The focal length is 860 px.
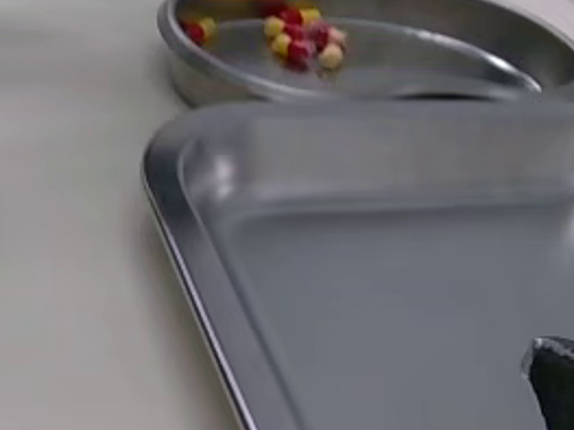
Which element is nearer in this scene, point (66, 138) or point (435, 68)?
point (66, 138)

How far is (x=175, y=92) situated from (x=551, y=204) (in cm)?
14.1

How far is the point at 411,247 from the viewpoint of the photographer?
0.272 metres

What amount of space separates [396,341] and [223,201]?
0.229 ft

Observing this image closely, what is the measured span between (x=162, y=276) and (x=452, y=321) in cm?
8.3

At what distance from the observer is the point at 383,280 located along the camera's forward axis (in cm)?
25.4

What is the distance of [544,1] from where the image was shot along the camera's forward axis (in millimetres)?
500

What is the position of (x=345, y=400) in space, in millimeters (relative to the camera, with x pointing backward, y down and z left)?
(-209, 46, -14)

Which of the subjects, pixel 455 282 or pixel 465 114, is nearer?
pixel 455 282

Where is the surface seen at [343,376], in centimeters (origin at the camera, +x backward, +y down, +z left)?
(-21.7, 4.1, -1.4)

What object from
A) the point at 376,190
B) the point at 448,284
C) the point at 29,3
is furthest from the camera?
the point at 29,3

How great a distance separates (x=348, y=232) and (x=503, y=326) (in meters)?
0.054

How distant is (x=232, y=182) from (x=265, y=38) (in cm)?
13.2

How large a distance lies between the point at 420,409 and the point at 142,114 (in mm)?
151

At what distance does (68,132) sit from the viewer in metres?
0.285

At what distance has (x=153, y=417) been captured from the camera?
0.190m

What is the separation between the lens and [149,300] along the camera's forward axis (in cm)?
22.4

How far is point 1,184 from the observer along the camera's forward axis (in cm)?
25.2

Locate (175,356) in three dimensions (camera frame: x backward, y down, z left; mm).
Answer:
(-208, 35, 28)

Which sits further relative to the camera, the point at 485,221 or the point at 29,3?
the point at 29,3

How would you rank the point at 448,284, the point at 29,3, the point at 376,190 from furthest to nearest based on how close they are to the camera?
the point at 29,3 > the point at 376,190 > the point at 448,284

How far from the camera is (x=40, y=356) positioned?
7.78 inches

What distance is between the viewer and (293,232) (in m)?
0.263
